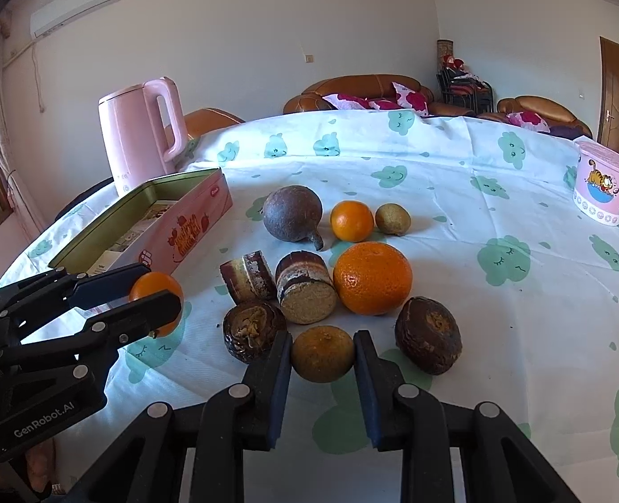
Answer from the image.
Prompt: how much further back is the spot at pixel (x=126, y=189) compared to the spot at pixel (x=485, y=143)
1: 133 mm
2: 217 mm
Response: 1

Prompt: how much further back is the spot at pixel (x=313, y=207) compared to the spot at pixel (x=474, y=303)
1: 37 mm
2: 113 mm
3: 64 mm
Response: 3

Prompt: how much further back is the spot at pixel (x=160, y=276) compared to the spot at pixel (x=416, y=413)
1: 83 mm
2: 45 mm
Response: 1

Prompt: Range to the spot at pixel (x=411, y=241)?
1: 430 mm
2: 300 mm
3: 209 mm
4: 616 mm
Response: 3

